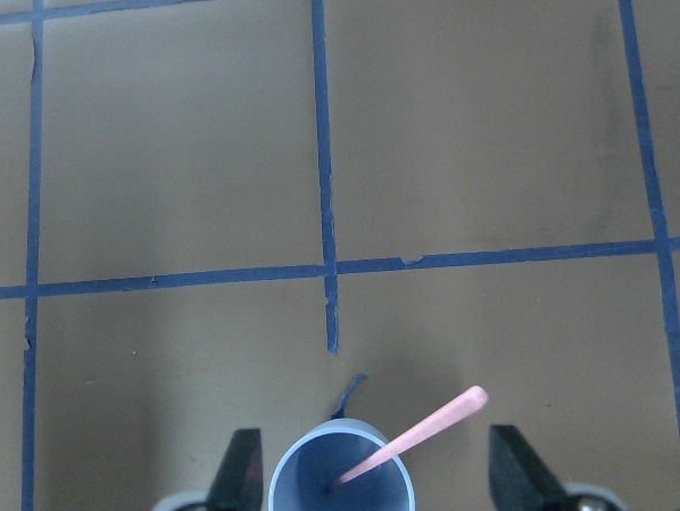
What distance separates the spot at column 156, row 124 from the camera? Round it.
Close to 0.43 m.

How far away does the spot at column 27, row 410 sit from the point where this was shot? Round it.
Depth: 0.41 m.

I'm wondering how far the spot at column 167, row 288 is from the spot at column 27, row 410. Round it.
My estimate is 0.14 m.

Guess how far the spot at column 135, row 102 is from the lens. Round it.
It's roughly 0.44 m from the lens.

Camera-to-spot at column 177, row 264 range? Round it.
Depth: 0.42 m.

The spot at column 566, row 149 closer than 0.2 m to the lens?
no

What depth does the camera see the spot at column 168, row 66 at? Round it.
I'd estimate 0.44 m.

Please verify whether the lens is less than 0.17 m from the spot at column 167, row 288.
no

